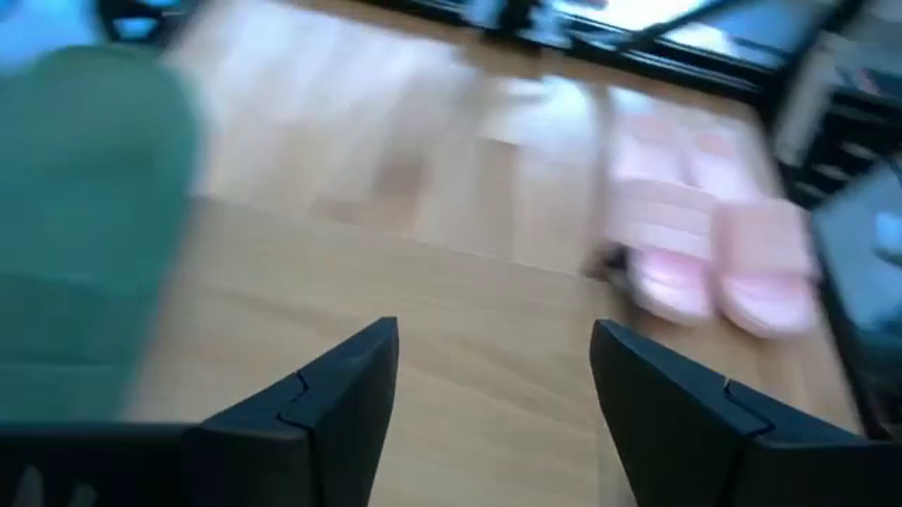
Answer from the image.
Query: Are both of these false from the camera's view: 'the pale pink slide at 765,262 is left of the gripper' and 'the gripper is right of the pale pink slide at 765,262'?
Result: yes
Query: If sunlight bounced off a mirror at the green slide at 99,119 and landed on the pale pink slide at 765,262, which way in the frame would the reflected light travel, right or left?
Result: right
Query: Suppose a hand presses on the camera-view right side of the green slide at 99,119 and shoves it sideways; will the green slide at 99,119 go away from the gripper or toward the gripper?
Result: away from the gripper
